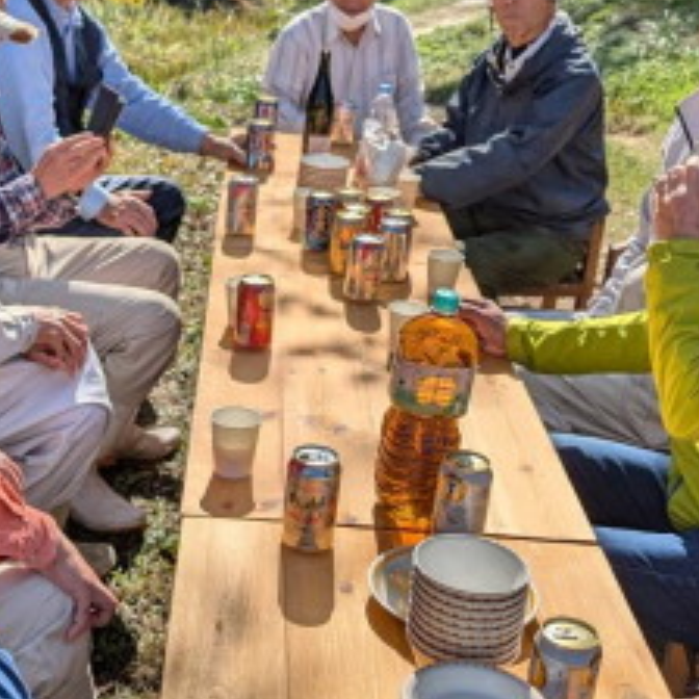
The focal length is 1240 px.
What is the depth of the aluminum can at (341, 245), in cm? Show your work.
Edge pixels: (353, 205), (334, 278)
Real size ≈ 22.5 cm
Size in pixels = √((353 - 334)² + (278 - 205)²) = 75 px
Distance from the camera = focal length × real size / size in pixels = 1240 × 22.5 / 75 = 372.0 cm
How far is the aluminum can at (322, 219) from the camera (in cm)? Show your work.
Edge pixels: (324, 191), (311, 254)
Real size ≈ 20.1 cm
Size in pixels = √((324 - 311)² + (254 - 191)²) = 64 px
Distance from the camera = focal length × real size / size in pixels = 1240 × 20.1 / 64 = 389.4 cm
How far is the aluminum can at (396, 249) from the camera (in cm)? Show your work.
Edge pixels: (397, 211), (392, 287)
Real size ≈ 21.7 cm
Size in pixels = √((397 - 392)² + (287 - 211)²) = 76 px
Distance from the camera = focal length × real size / size in pixels = 1240 × 21.7 / 76 = 354.1 cm
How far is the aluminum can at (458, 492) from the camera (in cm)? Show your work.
Edge pixels: (469, 450), (457, 533)
Real size ≈ 14.9 cm
Size in pixels = √((469 - 457)² + (533 - 450)²) = 84 px
Distance from the camera = focal length × real size / size in pixels = 1240 × 14.9 / 84 = 220.0 cm
